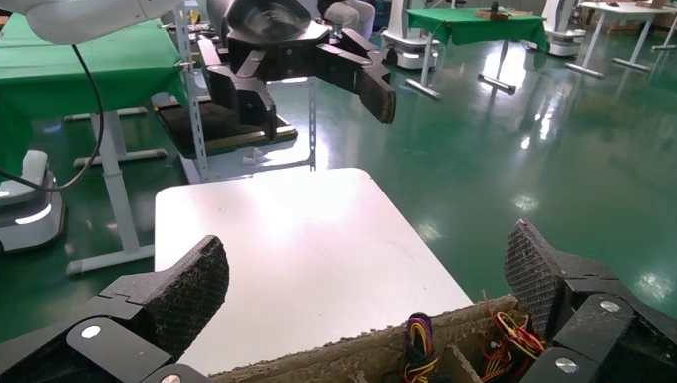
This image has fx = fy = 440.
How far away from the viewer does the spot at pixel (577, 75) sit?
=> 185.1 inches
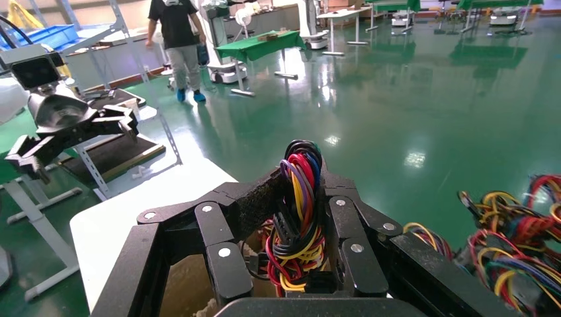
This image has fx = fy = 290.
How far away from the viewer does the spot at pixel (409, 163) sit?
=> 89.6 inches
